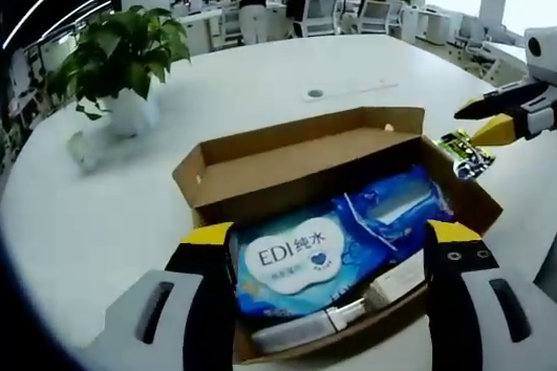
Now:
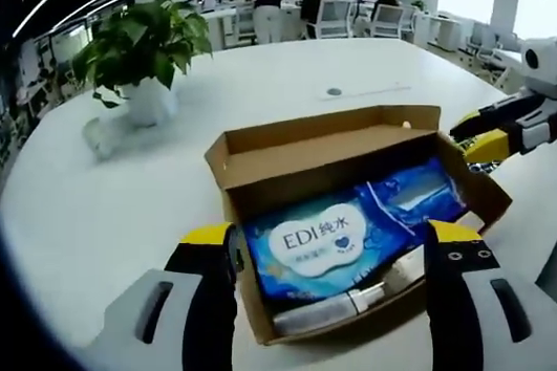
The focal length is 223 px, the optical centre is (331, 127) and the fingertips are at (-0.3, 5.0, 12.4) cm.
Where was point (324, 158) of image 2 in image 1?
[302, 169]
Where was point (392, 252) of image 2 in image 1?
[372, 267]
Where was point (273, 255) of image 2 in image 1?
[248, 271]
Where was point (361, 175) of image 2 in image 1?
[338, 186]
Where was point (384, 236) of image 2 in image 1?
[363, 251]
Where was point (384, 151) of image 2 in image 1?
[365, 159]
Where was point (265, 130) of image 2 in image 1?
[242, 139]
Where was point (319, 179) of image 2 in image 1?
[296, 190]
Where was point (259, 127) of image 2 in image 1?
[235, 136]
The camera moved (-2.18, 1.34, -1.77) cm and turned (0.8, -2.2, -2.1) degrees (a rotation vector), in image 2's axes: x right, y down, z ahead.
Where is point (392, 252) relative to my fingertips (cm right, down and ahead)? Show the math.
In image 1: (372, 267)
Lens distortion: too large to triangulate
Estimated depth ≈ 20.3 cm
Right of the camera ≈ 6.5 cm
Down from the camera ≈ 13.2 cm
From the fingertips = (right, down, depth) − fingertips = (6.5, 13.2, 20.3) − (-0.3, 5.0, 12.4) = (6.8, 8.2, 7.9) cm
Would closing now pinch that exact spot? no
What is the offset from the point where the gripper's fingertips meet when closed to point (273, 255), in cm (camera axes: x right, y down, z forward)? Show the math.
In image 1: (248, 271)
Lens distortion: too large to triangulate
Estimated depth ≈ 19.9 cm
Right of the camera ≈ -6.1 cm
Down from the camera ≈ 13.3 cm
From the fingertips = (right, down, depth) − fingertips = (-6.1, 13.3, 19.9) − (-0.3, 5.0, 12.4) = (-5.8, 8.3, 7.5) cm
Would closing now pinch that exact spot? no
